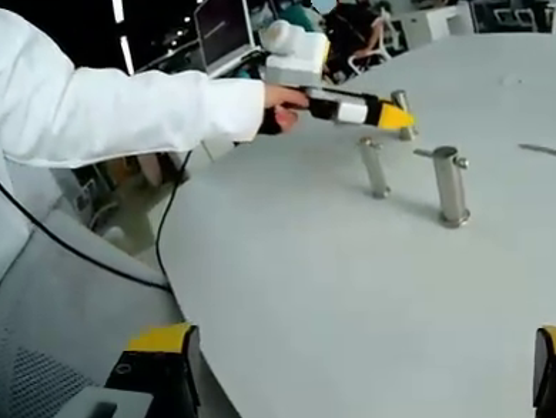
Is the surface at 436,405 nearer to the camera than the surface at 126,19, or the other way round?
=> The surface at 436,405.
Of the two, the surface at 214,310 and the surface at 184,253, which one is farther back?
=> The surface at 184,253.
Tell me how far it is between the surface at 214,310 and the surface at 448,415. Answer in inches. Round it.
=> Approx. 8 inches.
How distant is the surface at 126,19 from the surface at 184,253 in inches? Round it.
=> Approx. 190 inches.
